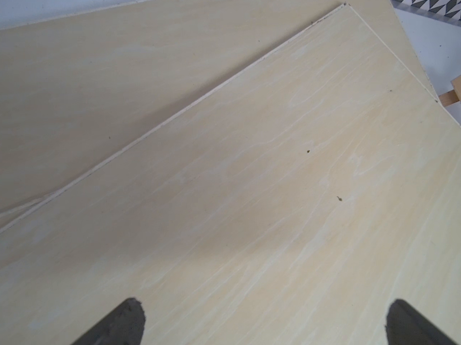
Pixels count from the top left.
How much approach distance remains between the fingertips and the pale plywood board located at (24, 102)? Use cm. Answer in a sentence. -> In the gripper's forward direction, the gap from the tips to the pale plywood board located at (24, 102) measures 14 cm.
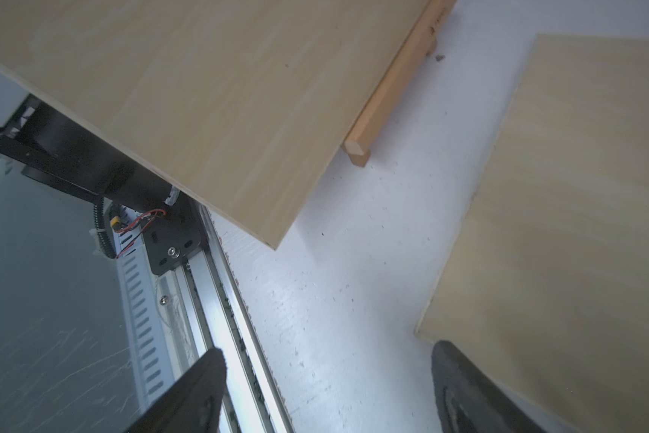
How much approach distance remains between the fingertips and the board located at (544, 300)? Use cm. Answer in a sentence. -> In the gripper's forward direction, the gap from the tips to the board located at (544, 300) measures 9 cm.
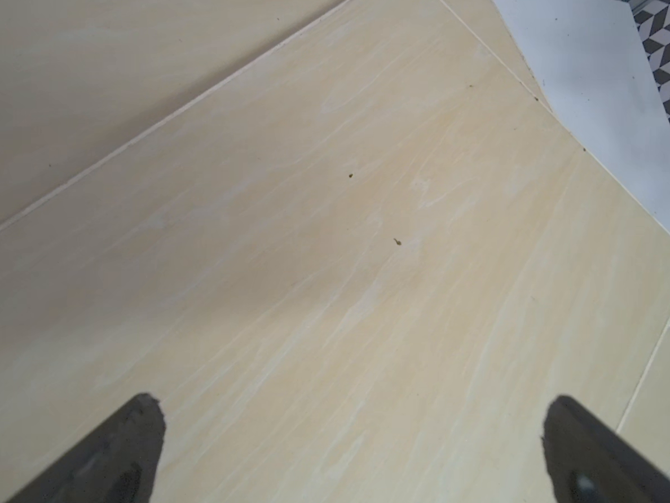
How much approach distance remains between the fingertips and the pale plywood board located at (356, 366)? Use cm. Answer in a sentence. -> In the gripper's forward direction, the gap from the tips to the pale plywood board located at (356, 366) measures 10 cm.
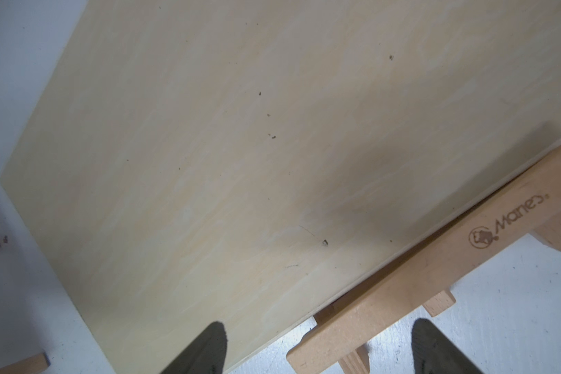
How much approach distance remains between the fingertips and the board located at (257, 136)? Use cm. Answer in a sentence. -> In the gripper's forward direction, the gap from the tips to the board located at (257, 136) measures 11 cm.
